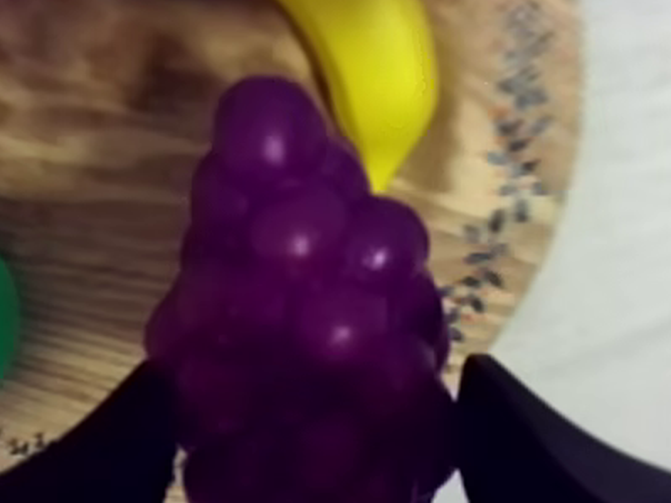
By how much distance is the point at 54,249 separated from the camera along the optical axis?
0.222 m

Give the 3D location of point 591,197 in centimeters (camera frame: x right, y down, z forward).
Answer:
(10.5, -2.2, 25.1)

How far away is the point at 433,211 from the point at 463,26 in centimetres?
6.7

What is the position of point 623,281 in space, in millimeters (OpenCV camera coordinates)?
(128, 14, 269)

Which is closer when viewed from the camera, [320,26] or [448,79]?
[320,26]

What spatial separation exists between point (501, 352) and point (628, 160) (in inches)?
3.81

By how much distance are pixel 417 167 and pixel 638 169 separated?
10.0 cm

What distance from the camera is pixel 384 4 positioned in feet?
0.581

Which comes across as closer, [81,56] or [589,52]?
[81,56]

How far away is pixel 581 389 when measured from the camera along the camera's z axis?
0.935 ft

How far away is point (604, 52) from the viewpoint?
0.231 meters

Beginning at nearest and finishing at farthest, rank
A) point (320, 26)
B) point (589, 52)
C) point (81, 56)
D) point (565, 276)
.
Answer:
point (320, 26) < point (81, 56) < point (589, 52) < point (565, 276)

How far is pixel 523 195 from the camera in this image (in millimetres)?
234

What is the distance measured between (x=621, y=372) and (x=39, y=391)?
0.259 metres

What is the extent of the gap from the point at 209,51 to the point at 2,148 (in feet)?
0.267

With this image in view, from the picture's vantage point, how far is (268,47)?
210 millimetres

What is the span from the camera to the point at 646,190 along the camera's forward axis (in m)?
0.255

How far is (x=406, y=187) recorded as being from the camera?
0.767ft

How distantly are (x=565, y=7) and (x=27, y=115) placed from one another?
19.3cm

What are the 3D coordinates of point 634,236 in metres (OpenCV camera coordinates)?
(0.130, -0.006, 0.262)

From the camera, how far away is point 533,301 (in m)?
0.263

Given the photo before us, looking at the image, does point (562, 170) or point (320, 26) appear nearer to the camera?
point (320, 26)

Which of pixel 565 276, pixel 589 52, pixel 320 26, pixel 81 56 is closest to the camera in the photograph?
pixel 320 26
